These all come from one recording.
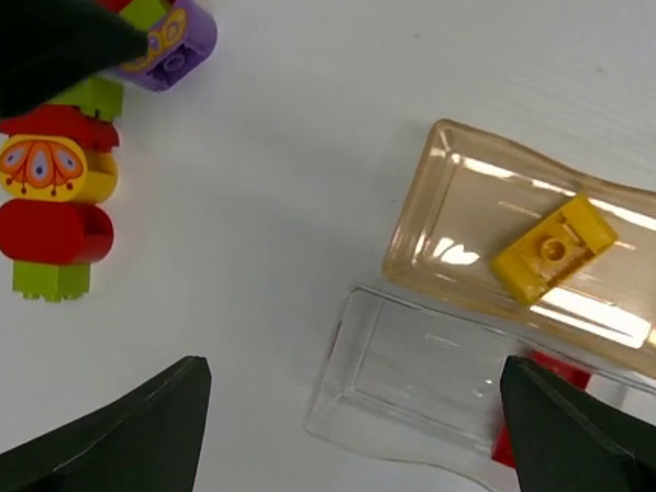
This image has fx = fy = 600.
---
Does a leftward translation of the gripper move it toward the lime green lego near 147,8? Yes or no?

yes

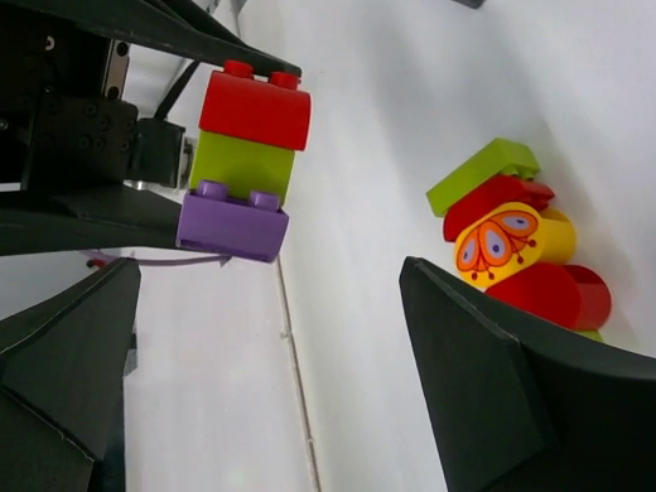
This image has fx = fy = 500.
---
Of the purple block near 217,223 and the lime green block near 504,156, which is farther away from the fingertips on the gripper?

the lime green block

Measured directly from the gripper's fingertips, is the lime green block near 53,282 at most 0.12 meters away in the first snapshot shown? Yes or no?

no

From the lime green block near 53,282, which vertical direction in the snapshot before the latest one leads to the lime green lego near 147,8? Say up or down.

up

